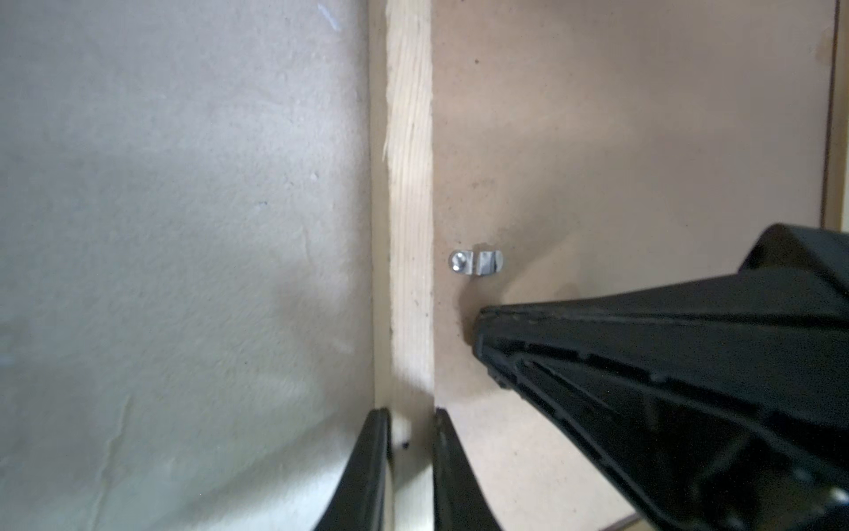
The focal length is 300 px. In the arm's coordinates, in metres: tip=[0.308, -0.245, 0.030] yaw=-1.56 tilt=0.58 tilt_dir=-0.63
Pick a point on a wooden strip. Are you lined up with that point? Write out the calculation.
Wooden strip: at (390, 135)
Where the gripper would land: (403, 422)
Offset right in the picture ≈ -0.004 m
Offset up in the picture ≈ 0.087 m
Picture right, in the arm's axes = (cos(yaw), sin(yaw)) = (cos(-1.56), sin(-1.56)) = (0.011, -1.000)
Picture up, in the arm's axes = (-sin(yaw), cos(yaw)) = (1.000, 0.011)
Move = offset right × picture right + offset up × picture up = -0.004 × (0.011, -1.000) + 0.087 × (1.000, 0.011) = (0.087, 0.005) m
Goal = tip + move = (0.308, -0.245) + (0.087, 0.005) = (0.395, -0.240) m
Distance to move = √(0.087² + 0.005²) = 0.087 m
Lined up (within 0.02 m)? 0.087 ≥ 0.02, so no
